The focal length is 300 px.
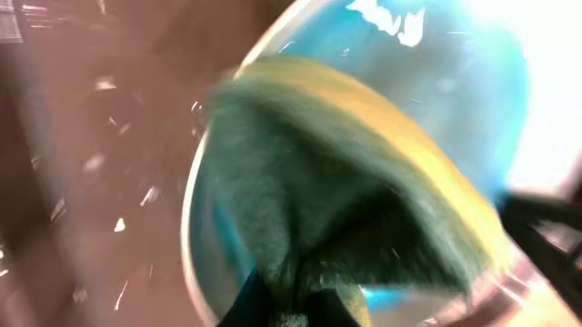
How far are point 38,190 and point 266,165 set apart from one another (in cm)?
7.3

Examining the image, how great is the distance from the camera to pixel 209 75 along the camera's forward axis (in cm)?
9.3

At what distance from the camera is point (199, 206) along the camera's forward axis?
4.27 inches

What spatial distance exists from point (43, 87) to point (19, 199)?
0.121 feet

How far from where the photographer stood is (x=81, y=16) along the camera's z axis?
7.7 centimetres

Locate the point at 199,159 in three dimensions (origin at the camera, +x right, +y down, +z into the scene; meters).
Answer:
(-0.032, -0.002, 0.102)

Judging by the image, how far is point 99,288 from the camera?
0.371 ft

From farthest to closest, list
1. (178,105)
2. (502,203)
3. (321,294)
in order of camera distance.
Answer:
(502,203) > (178,105) > (321,294)

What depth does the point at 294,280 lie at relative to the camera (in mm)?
71

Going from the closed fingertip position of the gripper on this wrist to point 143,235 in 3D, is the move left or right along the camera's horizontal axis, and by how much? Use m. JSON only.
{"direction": "left", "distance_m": 0.055}

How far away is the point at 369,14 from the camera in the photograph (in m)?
0.10

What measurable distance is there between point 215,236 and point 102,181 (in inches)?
1.72

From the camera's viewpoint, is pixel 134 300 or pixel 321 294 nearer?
pixel 321 294

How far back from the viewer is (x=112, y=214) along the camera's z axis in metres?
0.10

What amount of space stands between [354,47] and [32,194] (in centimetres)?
11.2

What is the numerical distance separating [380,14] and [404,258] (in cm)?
7.6

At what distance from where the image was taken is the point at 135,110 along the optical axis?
9.1 cm

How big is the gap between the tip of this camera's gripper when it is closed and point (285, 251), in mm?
25

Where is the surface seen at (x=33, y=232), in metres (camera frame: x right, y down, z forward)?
(-0.085, 0.023, 0.095)

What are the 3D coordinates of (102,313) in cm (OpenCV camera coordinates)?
(-7.7, 6.1, 11.8)

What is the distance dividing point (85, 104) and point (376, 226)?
9.0cm

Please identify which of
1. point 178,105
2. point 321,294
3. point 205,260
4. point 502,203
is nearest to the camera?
point 321,294

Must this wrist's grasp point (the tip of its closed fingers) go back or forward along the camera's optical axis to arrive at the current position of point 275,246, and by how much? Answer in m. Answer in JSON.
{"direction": "back", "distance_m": 0.022}

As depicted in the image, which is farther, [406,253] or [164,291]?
[164,291]

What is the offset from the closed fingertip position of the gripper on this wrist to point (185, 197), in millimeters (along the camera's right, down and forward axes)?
(-38, -21, 12)

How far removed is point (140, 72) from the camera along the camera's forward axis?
0.285 feet

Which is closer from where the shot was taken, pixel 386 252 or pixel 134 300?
pixel 386 252
